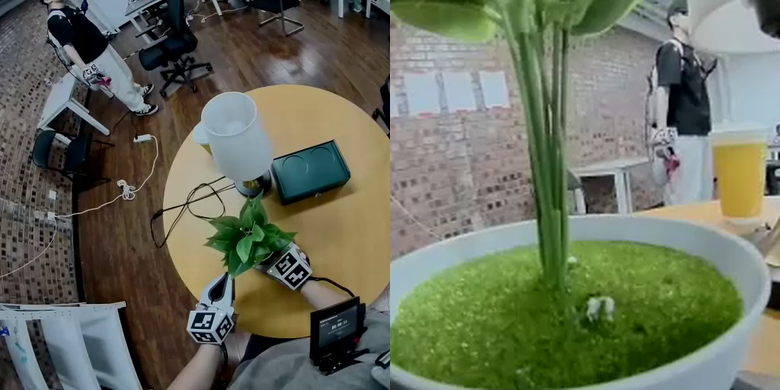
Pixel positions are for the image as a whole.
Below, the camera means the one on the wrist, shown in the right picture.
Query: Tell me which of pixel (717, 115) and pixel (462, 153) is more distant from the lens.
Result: Pixel (717, 115).
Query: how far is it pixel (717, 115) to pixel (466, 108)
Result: 13.9 feet.
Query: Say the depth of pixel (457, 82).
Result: 6.0 feet.
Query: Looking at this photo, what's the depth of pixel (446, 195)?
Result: 5.8 feet.
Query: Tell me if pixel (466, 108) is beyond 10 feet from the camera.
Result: No.
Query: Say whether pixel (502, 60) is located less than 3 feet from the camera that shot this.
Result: No.
